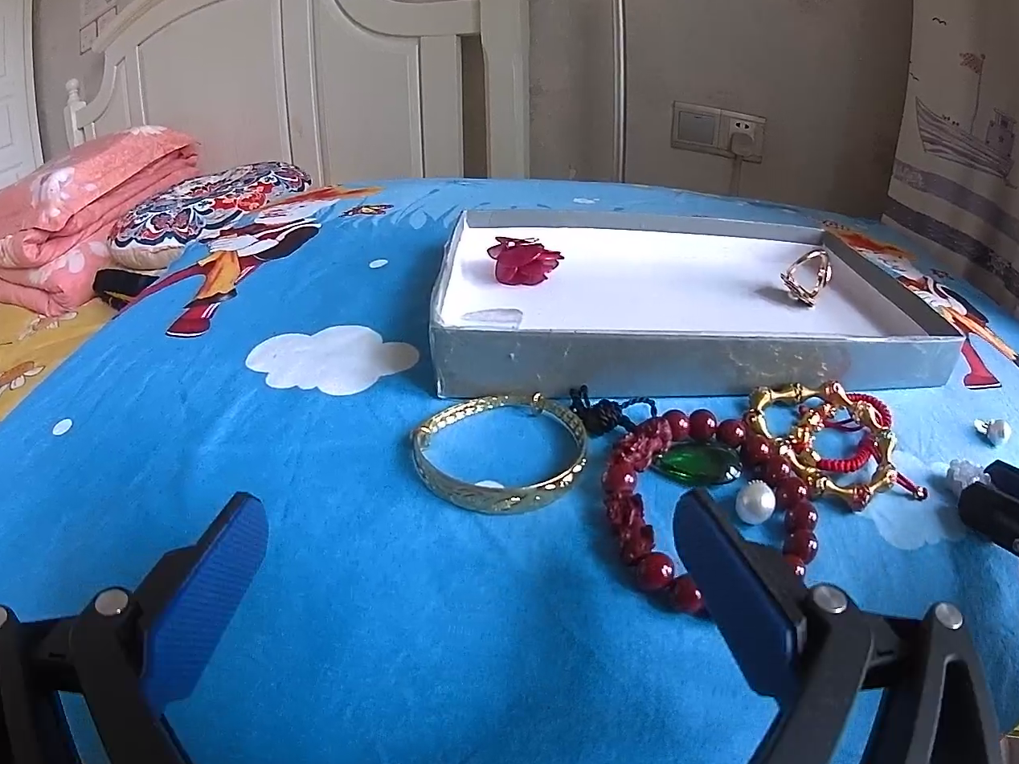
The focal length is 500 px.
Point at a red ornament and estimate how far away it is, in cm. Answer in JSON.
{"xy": [523, 263], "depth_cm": 28.9}
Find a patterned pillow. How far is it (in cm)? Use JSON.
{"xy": [153, 234], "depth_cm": 61.4}
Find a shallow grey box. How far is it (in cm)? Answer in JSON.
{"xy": [497, 357], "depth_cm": 19.9}
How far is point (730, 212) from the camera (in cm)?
46.6
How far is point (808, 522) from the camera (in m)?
0.127
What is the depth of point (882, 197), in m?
0.676
